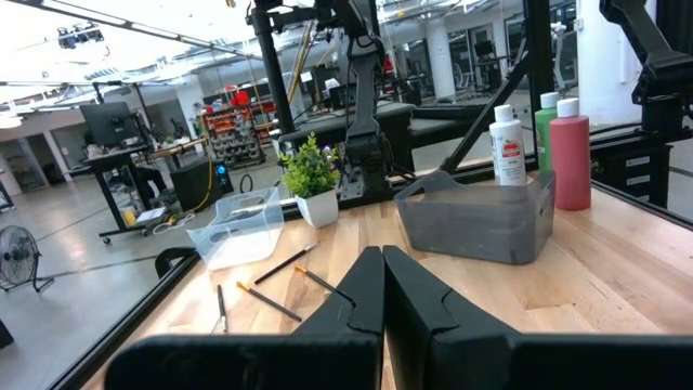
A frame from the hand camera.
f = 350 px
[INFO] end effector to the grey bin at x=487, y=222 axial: 31 cm
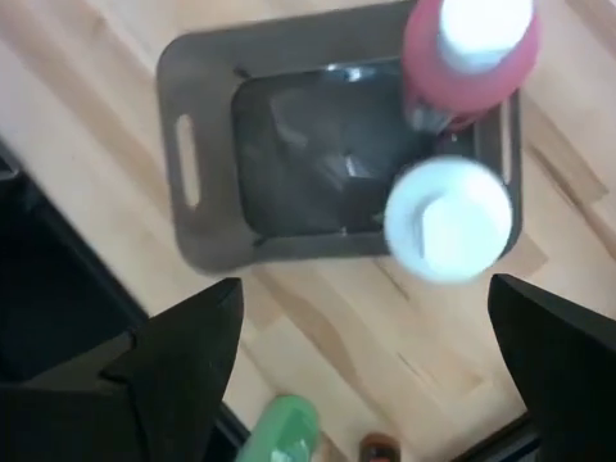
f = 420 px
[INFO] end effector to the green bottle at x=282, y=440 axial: 12 cm
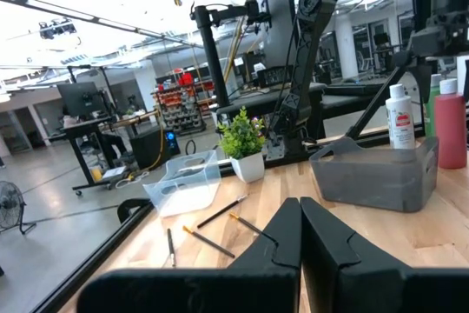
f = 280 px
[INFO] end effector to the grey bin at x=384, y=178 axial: 31 cm
